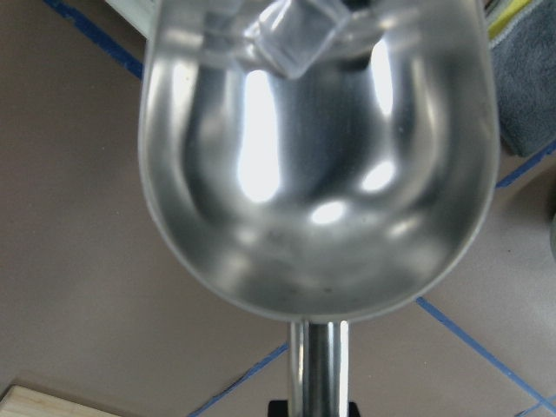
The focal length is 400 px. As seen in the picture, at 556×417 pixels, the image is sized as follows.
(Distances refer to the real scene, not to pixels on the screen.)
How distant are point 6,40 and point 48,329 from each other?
0.861ft

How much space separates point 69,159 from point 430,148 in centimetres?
25.5

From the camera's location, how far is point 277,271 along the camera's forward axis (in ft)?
0.431

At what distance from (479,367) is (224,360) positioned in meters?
0.326

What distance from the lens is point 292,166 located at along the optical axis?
0.512 ft

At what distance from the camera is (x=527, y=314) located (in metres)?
0.464

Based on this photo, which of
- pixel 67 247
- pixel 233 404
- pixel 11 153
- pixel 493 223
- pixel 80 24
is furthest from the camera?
pixel 233 404

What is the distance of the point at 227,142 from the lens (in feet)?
0.510

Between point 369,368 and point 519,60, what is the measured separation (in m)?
0.361

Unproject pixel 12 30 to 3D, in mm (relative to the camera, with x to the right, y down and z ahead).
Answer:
(-164, -109, 245)

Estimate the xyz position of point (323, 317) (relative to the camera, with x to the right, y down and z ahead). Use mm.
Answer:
(13, 33, 120)

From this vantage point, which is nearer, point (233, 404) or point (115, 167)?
point (115, 167)

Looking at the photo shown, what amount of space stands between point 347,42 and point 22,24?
8.10 inches

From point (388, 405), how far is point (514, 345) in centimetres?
17.6

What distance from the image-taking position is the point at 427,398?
0.534m

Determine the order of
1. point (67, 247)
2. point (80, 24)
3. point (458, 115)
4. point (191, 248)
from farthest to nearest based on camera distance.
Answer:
1. point (67, 247)
2. point (80, 24)
3. point (458, 115)
4. point (191, 248)

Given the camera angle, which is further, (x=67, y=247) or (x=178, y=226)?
(x=67, y=247)

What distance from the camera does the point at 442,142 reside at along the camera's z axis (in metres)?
0.148

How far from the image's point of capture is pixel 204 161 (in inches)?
5.82

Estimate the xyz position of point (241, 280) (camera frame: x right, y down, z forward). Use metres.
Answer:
(-0.012, 0.023, 0.127)

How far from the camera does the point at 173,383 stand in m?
0.448

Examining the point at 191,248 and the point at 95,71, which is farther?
the point at 95,71

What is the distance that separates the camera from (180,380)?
44.7 cm
